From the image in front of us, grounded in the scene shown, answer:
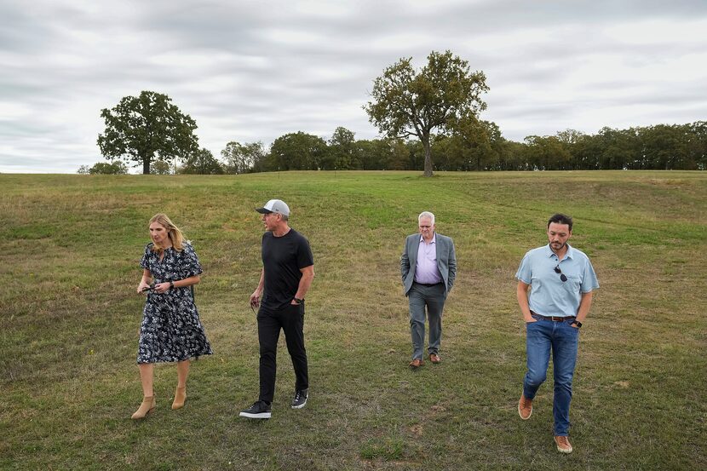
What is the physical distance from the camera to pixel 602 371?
679 cm

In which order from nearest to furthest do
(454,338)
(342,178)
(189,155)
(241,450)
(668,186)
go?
(241,450), (454,338), (668,186), (342,178), (189,155)

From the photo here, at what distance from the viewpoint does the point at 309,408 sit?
18.9 ft

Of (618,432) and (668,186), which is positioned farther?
(668,186)

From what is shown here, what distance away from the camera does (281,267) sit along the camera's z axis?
18.0ft

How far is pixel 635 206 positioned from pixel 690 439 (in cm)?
2594

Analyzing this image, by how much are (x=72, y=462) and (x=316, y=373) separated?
3.10m

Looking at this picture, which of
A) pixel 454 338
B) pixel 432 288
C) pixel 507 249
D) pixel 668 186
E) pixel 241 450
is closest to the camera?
pixel 241 450

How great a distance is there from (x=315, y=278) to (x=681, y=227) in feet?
55.5

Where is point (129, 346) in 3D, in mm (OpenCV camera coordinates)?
(-3729, 1847, 8242)

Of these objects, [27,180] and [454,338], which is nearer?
[454,338]

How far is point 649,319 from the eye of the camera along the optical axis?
9570 mm

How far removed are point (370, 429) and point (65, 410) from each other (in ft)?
11.5

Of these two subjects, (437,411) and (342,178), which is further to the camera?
(342,178)

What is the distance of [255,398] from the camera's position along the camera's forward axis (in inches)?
237

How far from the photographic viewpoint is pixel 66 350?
8031 millimetres

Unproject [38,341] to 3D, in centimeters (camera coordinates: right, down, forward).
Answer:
(-538, 182, 845)

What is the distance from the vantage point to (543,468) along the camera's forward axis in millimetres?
4453

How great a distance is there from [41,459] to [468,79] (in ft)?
134

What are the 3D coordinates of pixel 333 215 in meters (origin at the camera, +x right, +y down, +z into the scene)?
(-0.91, -0.89, 22.47)

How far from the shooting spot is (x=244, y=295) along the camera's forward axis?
1201 cm

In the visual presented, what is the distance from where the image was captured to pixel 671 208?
2664cm

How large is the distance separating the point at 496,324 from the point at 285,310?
528 cm
